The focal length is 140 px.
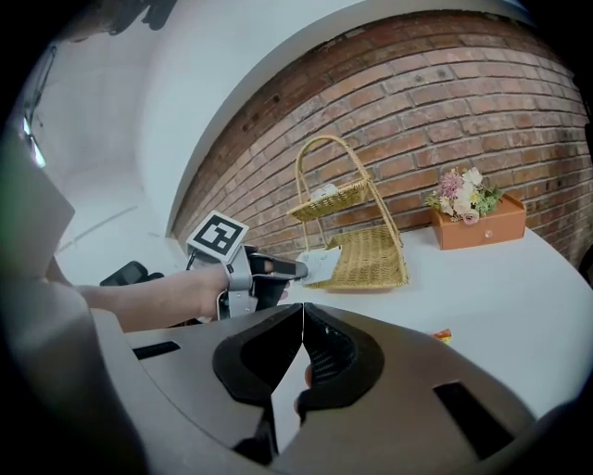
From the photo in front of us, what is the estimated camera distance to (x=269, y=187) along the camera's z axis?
591mm

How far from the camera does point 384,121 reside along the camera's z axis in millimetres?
303

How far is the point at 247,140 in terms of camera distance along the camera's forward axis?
527 mm

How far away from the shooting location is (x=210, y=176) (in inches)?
29.40

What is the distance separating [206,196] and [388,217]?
3.540 ft

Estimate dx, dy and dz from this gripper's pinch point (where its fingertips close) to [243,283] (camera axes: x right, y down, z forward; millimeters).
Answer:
(-68, 5, 56)

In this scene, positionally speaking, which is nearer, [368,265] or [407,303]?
[407,303]

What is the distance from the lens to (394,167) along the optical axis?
0.353 m

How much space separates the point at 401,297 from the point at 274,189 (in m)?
0.574

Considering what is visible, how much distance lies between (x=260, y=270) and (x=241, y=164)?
615 millimetres

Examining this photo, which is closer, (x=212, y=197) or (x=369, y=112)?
(x=369, y=112)

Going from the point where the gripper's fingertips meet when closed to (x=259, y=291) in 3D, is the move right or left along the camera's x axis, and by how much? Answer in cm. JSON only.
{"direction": "left", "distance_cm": 6.5}

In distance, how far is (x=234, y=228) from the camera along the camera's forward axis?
0.188 meters

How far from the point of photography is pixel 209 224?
174 millimetres

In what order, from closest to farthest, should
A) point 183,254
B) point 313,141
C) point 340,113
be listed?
point 313,141 < point 340,113 < point 183,254

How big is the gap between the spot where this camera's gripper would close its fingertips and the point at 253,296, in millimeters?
104

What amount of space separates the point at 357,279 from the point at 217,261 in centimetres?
28.5

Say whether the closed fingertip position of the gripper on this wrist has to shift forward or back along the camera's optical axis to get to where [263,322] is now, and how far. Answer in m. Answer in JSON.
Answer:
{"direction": "back", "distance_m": 0.030}

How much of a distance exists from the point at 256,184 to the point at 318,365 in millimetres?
675

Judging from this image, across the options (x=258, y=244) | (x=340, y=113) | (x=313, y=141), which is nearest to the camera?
(x=313, y=141)

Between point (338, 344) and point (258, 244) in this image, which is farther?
point (258, 244)

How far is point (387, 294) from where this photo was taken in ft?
0.822

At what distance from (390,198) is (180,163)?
1079 millimetres

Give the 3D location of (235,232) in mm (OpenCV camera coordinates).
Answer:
(-95, -6, 185)

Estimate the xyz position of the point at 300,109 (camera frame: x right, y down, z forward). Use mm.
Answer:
(-9, -443, 385)

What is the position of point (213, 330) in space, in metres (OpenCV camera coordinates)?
(-0.051, 0.053, 0.062)

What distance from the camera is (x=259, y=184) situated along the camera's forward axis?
60.5 centimetres
